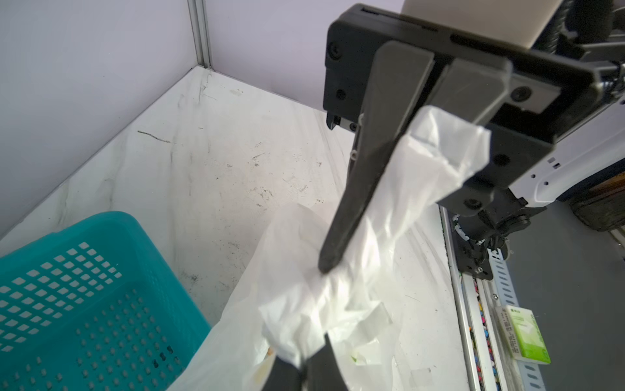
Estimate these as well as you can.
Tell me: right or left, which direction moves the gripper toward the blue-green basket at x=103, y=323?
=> left
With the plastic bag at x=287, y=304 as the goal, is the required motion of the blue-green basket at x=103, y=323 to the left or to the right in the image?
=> right
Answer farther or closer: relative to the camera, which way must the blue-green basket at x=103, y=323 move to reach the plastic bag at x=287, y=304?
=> closer
